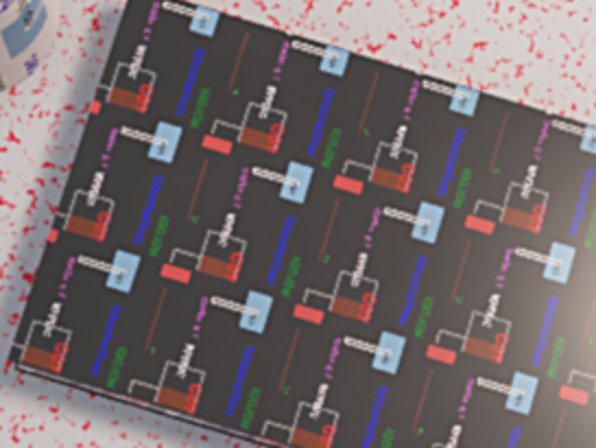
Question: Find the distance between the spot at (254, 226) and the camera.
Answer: 32.3in.

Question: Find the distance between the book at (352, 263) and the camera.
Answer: 32.2in.

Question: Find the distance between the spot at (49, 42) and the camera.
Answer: 33.4in.

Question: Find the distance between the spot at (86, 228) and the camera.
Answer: 32.2in.

